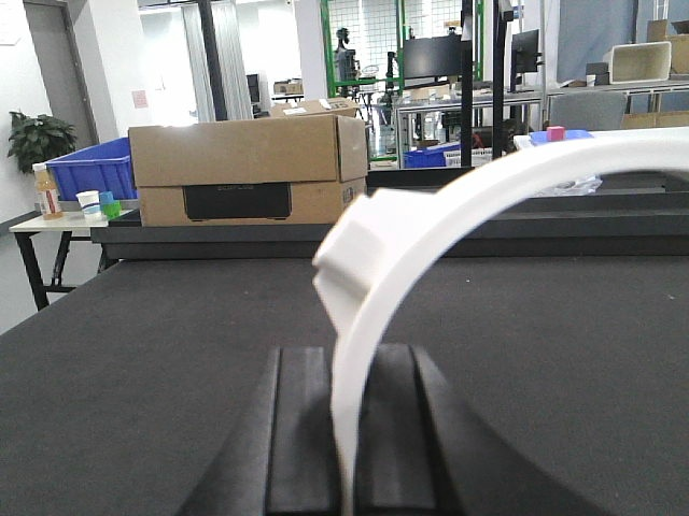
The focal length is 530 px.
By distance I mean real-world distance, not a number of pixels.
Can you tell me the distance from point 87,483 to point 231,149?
0.685m

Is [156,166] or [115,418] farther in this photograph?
[156,166]

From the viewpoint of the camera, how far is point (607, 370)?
25.53 inches

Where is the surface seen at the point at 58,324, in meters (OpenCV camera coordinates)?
(-0.488, 0.142, 0.920)

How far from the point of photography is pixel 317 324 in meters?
0.825

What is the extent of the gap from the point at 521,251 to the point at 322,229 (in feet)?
1.248

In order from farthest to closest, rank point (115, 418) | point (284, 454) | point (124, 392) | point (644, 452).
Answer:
point (124, 392) > point (115, 418) > point (644, 452) > point (284, 454)

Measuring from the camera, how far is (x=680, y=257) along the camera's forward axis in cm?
92.0

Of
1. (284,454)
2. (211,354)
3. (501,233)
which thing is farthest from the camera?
(501,233)

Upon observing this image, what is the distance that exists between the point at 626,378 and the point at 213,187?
0.817m

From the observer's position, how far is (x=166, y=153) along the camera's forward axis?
110.9 cm

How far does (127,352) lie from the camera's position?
0.801m

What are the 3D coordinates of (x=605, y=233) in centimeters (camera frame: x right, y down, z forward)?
(46.0, -1.3, 94.5)

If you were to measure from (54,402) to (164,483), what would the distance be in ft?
0.814

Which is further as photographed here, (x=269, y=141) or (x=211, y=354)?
(x=269, y=141)

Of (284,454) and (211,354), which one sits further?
(211,354)

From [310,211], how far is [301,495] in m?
1.020

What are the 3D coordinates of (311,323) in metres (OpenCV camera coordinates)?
(-0.050, 0.128, 0.830)

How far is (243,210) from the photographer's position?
111.2 centimetres

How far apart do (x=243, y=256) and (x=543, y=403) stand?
2.269ft

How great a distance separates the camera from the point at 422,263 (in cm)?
8.3

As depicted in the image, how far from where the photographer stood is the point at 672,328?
28.34 inches

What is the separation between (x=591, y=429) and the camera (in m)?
0.557
